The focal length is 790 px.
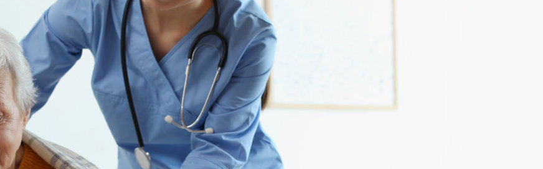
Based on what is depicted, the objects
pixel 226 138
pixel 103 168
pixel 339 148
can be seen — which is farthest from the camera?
pixel 339 148

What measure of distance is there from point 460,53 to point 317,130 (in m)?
0.69

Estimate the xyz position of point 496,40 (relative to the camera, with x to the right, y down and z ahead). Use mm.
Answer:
(838, -170, 3122)

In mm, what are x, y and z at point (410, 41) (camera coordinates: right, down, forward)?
(531, -169, 3155)

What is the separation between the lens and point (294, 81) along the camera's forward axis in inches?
111

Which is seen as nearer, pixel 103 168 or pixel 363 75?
pixel 103 168

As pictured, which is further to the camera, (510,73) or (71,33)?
(510,73)

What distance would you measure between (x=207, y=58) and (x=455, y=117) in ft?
5.74

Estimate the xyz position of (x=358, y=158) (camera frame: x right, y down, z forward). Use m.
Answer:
(0.32, 0.27, 3.02)

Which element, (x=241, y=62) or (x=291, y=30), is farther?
(x=291, y=30)

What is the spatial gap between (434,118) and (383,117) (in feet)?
0.86

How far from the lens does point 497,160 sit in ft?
10.2

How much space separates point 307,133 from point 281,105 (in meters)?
0.16

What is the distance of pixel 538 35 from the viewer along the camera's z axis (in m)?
3.08

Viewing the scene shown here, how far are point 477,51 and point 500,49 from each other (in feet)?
0.26

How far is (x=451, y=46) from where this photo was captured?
10.5 feet

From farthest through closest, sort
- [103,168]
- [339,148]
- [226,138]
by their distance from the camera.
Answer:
[339,148]
[103,168]
[226,138]

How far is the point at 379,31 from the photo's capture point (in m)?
3.05

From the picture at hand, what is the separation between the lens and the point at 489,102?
123 inches

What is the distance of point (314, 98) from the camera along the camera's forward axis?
2.87 metres

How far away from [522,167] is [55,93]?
1.76 meters

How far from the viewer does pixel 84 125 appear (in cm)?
245

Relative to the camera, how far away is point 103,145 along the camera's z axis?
2479 mm
